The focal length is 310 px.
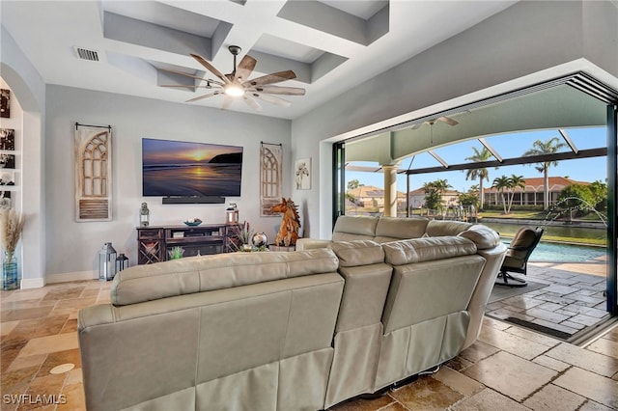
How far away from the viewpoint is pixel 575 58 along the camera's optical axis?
2264mm

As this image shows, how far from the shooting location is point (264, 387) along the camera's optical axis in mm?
1502

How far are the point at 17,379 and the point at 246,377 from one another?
184cm

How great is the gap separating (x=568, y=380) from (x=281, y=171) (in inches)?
202

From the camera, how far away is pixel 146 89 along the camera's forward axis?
4680 millimetres

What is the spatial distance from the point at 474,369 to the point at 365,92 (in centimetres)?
347

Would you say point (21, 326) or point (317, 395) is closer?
point (317, 395)

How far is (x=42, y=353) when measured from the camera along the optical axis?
246 centimetres

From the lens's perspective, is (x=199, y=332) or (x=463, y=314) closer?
(x=199, y=332)

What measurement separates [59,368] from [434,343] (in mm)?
2712

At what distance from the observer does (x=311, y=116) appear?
5.67 meters

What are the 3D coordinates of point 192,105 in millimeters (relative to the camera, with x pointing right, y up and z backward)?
(-2049, 1760, -5422)

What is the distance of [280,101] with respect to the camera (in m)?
3.81

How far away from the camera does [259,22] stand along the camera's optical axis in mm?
2865

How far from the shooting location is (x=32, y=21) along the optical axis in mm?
2875

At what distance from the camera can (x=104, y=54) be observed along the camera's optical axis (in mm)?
3545

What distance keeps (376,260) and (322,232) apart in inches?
146

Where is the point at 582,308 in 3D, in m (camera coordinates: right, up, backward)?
(3.14, -1.18, -3.53)

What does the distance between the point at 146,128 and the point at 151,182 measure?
0.90 metres

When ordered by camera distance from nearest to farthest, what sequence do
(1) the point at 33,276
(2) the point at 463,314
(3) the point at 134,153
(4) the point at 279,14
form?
(2) the point at 463,314, (4) the point at 279,14, (1) the point at 33,276, (3) the point at 134,153

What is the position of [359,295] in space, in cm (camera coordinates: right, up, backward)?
(28, -50, -169)

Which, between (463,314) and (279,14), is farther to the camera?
(279,14)

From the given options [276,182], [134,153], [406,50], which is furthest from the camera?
[276,182]
